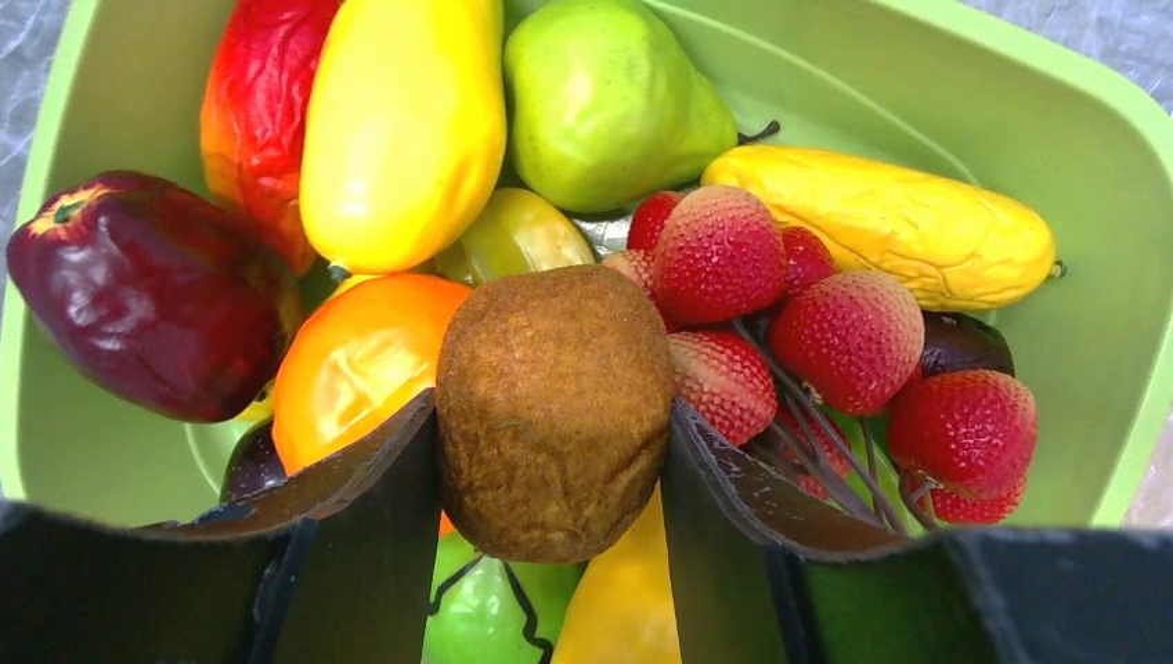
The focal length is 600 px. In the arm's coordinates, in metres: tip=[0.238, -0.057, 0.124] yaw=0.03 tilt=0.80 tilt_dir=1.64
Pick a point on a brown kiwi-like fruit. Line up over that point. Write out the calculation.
Brown kiwi-like fruit: pixel (553, 407)
Going straight down, the gripper lands at: (560, 405)
Error right in the picture ≈ 0.001 m
Error up in the picture ≈ 0.007 m
Picture right, in the arm's axes = (cos(yaw), sin(yaw)) = (cos(0.03), sin(0.03)) = (1.000, 0.030)
Picture up, in the arm's axes = (-sin(yaw), cos(yaw)) = (-0.030, 1.000)
Move = error right · picture right + error up · picture up = 0.001 · (1.000, 0.030) + 0.007 · (-0.030, 1.000) = (0.001, 0.007) m
New position = tip + move = (0.238, -0.057) + (0.001, 0.007) = (0.239, -0.050) m
Distance to move = √(0.001² + 0.007²) = 0.007 m
Lined up to begin with (within 0.02 m)? 0.007 < 0.02, so yes
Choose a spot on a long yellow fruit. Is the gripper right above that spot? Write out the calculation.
Long yellow fruit: pixel (885, 223)
Going straight down, the gripper lands at: (560, 405)
Error right in the picture ≈ 0.104 m
Error up in the picture ≈ 0.052 m
Picture right, in the arm's axes = (cos(yaw), sin(yaw)) = (cos(0.03), sin(0.03)) = (1.000, 0.030)
Picture up, in the arm's axes = (-sin(yaw), cos(yaw)) = (-0.030, 1.000)
Move = error right · picture right + error up · picture up = 0.104 · (1.000, 0.030) + 0.052 · (-0.030, 1.000) = (0.102, 0.055) m
New position = tip + move = (0.238, -0.057) + (0.102, 0.055) = (0.340, -0.002) m
Distance to move = √(0.102² + 0.055²) = 0.116 m
Lined up (within 0.02 m)? 0.116 ≥ 0.02, so no
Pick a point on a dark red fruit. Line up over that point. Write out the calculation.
Dark red fruit: pixel (144, 291)
Going straight down, the gripper lands at: (560, 405)
Error right in the picture ≈ -0.129 m
Error up in the picture ≈ 0.027 m
Picture right, in the arm's axes = (cos(yaw), sin(yaw)) = (cos(0.03), sin(0.03)) = (1.000, 0.030)
Picture up, in the arm's axes = (-sin(yaw), cos(yaw)) = (-0.030, 1.000)
Move = error right · picture right + error up · picture up = -0.129 · (1.000, 0.030) + 0.027 · (-0.030, 1.000) = (-0.130, 0.023) m
New position = tip + move = (0.238, -0.057) + (-0.130, 0.023) = (0.108, -0.034) m
Distance to move = √((-0.130)² + 0.023²) = 0.132 m
Lined up to begin with (within 0.02 m)? 0.132 ≥ 0.02, so no
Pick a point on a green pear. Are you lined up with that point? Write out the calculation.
Green pear: pixel (610, 97)
Going straight down, the gripper lands at: (560, 405)
Error right in the picture ≈ 0.011 m
Error up in the picture ≈ 0.090 m
Picture right, in the arm's axes = (cos(yaw), sin(yaw)) = (cos(0.03), sin(0.03)) = (1.000, 0.030)
Picture up, in the arm's axes = (-sin(yaw), cos(yaw)) = (-0.030, 1.000)
Move = error right · picture right + error up · picture up = 0.011 · (1.000, 0.030) + 0.090 · (-0.030, 1.000) = (0.008, 0.090) m
New position = tip + move = (0.238, -0.057) + (0.008, 0.090) = (0.246, 0.033) m
Distance to move = √(0.008² + 0.090²) = 0.090 m
Lined up (within 0.02 m)? 0.090 ≥ 0.02, so no
